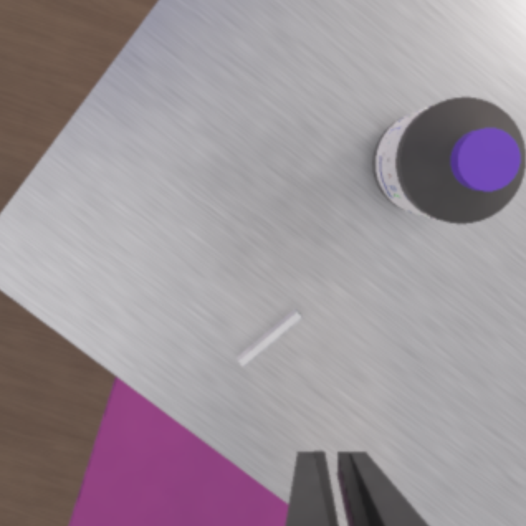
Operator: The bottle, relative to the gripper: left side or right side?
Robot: right
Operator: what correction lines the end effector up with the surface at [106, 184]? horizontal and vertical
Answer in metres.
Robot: 0.129 left / 0.070 up
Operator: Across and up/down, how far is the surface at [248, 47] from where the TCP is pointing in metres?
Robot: 0.032 left / 0.162 up
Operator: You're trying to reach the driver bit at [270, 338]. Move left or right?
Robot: left
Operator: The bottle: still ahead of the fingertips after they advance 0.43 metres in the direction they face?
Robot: nope
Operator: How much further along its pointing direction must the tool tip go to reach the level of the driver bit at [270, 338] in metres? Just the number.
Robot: 0.334
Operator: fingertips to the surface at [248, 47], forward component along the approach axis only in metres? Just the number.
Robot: 0.329
